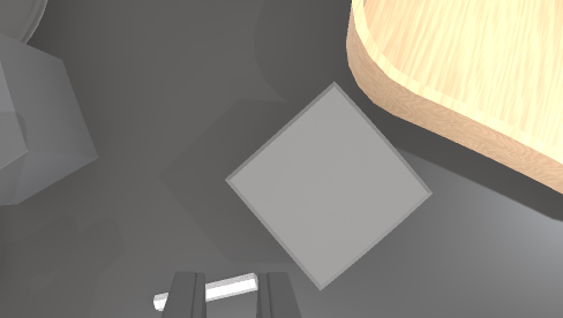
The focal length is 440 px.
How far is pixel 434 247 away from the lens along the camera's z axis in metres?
0.156

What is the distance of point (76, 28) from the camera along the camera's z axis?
174 millimetres

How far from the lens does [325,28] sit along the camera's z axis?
0.163m

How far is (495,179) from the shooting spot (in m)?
0.155

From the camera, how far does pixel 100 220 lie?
0.169 metres

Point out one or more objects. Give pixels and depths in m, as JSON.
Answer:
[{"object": "cube", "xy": [0, 125], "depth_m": 0.123}, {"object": "tray", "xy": [556, 39], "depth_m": 0.151}, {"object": "block", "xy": [329, 186], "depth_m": 0.119}]

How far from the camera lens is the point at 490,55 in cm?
15.4
